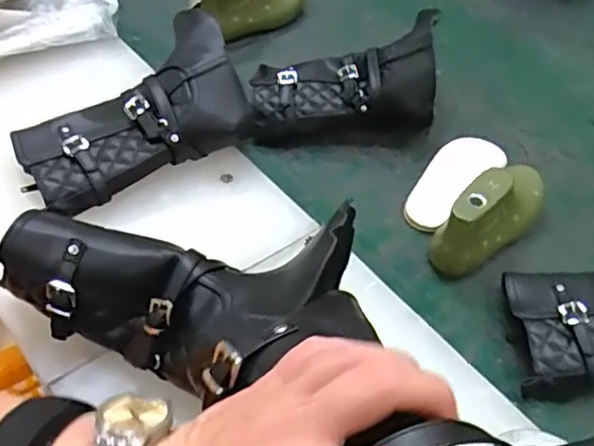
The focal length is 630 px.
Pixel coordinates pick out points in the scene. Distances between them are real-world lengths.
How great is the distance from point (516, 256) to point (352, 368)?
398 millimetres

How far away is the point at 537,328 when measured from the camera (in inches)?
19.61

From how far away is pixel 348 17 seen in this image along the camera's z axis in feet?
2.769

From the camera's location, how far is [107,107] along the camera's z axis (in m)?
0.563

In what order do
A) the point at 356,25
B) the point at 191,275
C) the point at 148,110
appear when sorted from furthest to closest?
the point at 356,25
the point at 148,110
the point at 191,275

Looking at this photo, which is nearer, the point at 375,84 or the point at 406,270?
the point at 406,270

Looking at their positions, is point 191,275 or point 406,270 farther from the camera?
point 406,270

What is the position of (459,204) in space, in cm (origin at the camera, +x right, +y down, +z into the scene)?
(13.5, -1.5, 52.8)

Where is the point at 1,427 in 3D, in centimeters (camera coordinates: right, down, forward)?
(-12.0, 8.3, 25.8)

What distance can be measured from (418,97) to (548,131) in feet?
0.621

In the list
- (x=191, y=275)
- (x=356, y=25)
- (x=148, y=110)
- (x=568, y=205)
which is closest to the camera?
(x=191, y=275)

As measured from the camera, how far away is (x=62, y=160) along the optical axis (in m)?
0.519

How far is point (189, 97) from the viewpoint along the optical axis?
0.543 m

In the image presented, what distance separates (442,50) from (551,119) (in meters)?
0.155

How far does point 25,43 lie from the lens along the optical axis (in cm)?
63.1

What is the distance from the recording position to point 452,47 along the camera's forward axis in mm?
778

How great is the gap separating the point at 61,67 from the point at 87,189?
0.208 metres

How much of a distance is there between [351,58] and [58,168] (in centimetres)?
32.9

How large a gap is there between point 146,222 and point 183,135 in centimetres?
8.0

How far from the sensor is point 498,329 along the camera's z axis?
0.533m

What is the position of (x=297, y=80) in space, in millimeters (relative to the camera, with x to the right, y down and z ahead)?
(0, -149, 665)

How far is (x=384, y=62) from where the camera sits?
2.130 ft

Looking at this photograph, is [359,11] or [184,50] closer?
[184,50]
